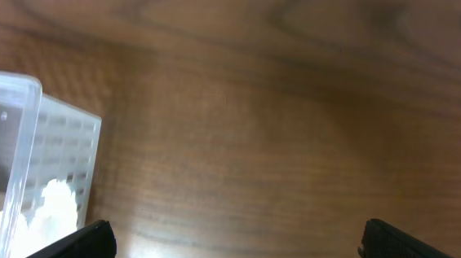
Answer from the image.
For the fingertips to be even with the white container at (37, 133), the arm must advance 2.9 inches.
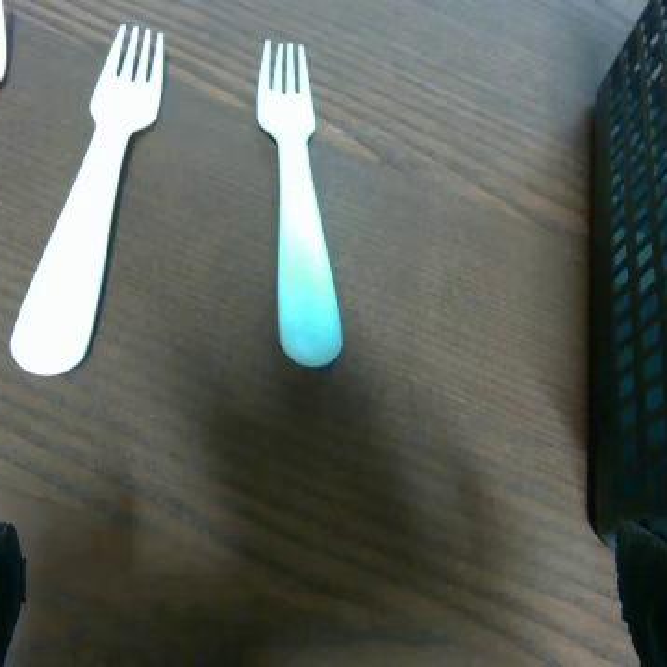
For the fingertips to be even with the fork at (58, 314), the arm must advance 4.2 inches.
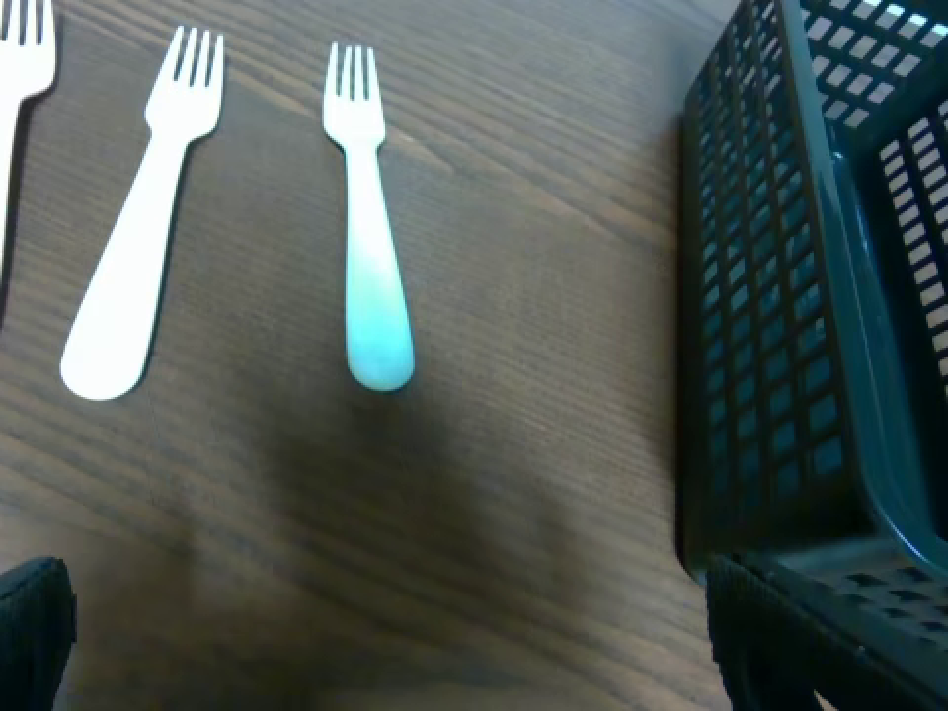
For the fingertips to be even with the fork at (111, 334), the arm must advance 4.2 inches.
